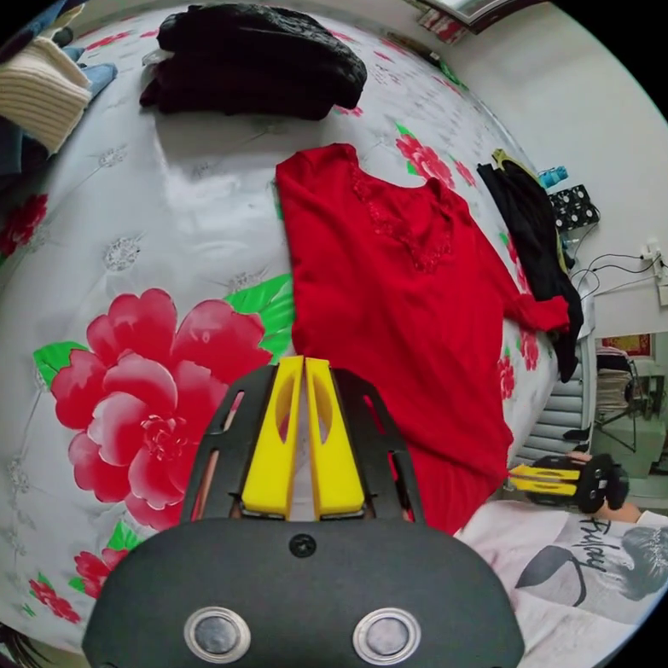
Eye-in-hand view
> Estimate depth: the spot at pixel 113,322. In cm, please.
Approximately 17.3 cm.
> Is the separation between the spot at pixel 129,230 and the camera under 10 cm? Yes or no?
No.
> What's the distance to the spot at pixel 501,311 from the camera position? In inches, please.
Somewhere near 17.4 in.
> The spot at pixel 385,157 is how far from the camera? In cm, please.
39.9 cm.
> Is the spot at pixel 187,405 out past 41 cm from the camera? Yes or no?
No.
